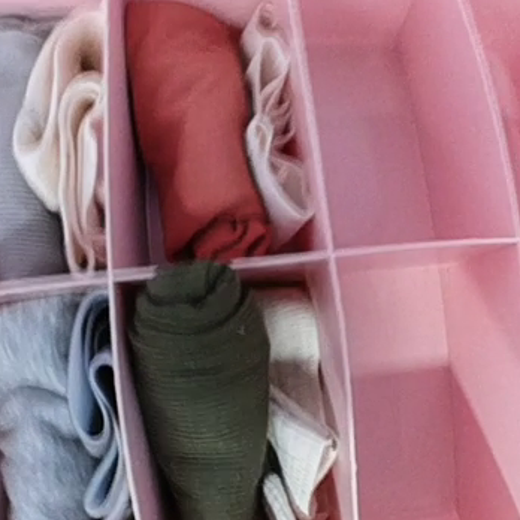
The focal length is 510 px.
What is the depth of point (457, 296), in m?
0.185
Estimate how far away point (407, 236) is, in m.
0.202
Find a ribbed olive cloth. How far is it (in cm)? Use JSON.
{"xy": [199, 336], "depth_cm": 12.6}
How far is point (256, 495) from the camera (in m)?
0.147
